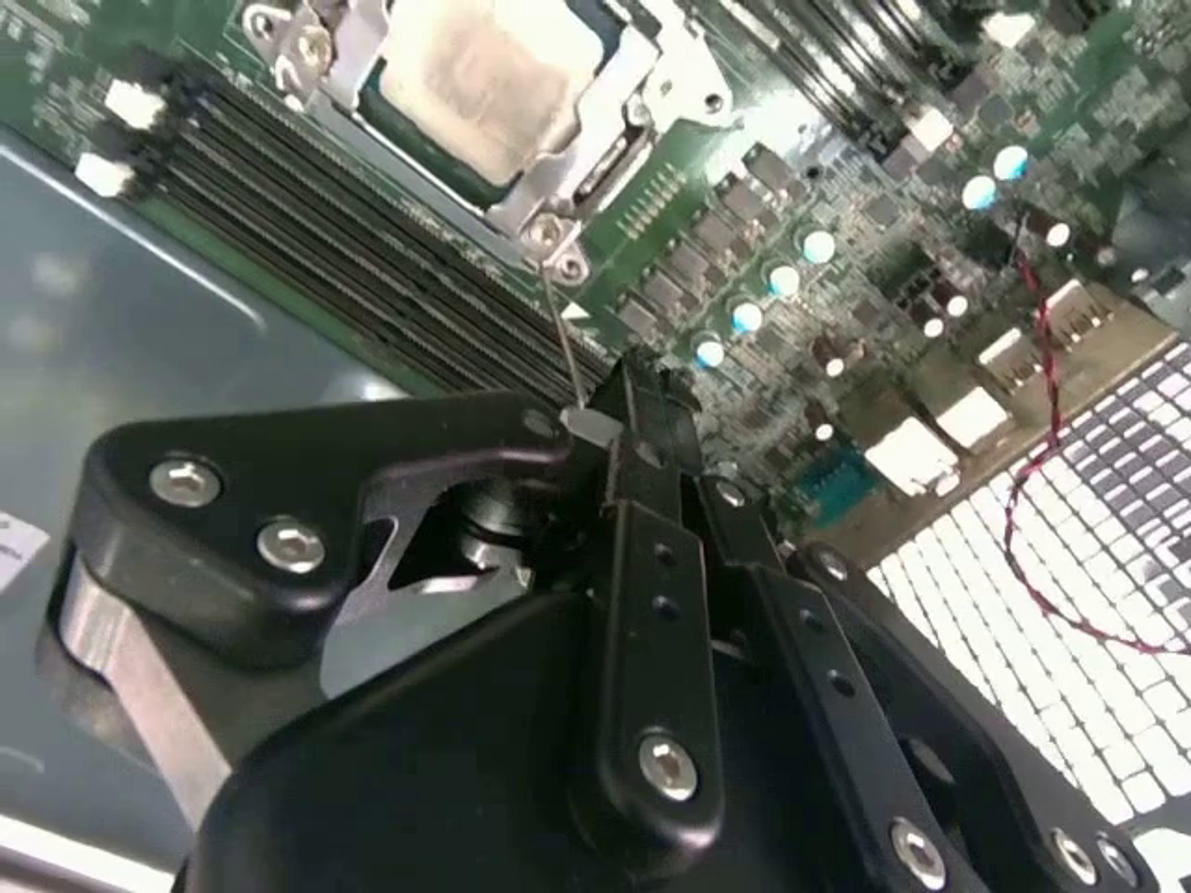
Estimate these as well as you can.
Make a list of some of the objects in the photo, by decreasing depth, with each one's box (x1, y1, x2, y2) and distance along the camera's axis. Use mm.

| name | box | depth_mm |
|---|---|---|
| cylindrical capacitor | [804, 400, 834, 443] | 220 |
| cylindrical capacitor | [811, 335, 845, 378] | 210 |
| cylindrical capacitor | [692, 333, 726, 368] | 210 |
| black memory slot | [167, 153, 508, 389] | 208 |
| green motherboard | [0, 0, 1191, 532] | 204 |
| cylindrical capacitor | [906, 296, 945, 339] | 203 |
| cylindrical capacitor | [731, 300, 765, 335] | 203 |
| black memory slot | [184, 127, 540, 387] | 198 |
| cylindrical capacitor | [930, 279, 970, 318] | 197 |
| black memory slot | [162, 180, 475, 391] | 193 |
| cylindrical capacitor | [1024, 205, 1074, 247] | 187 |
| black memory slot | [212, 84, 607, 381] | 183 |
| metal mesh grille | [871, 344, 1191, 824] | 166 |

